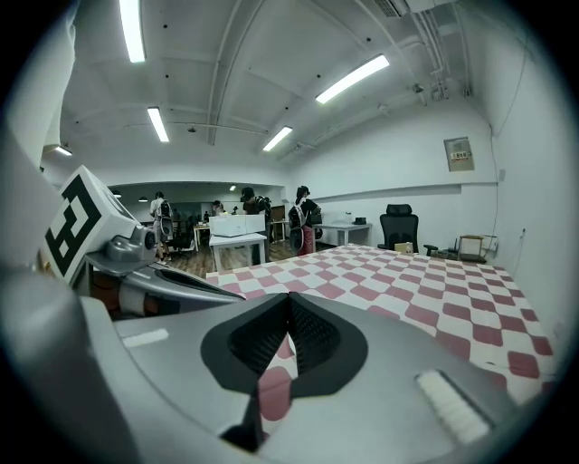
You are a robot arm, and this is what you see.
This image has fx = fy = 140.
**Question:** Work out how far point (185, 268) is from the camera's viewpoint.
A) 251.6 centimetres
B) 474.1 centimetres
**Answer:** A

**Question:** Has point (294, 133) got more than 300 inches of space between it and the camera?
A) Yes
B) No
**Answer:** B

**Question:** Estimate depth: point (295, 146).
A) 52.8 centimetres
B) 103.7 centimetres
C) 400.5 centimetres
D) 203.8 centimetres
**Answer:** C

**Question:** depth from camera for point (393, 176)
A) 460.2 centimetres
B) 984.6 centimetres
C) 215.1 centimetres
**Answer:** C

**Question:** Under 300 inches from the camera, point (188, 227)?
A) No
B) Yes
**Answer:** B

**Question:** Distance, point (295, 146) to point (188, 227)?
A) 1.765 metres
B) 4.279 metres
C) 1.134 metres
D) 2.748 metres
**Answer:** B

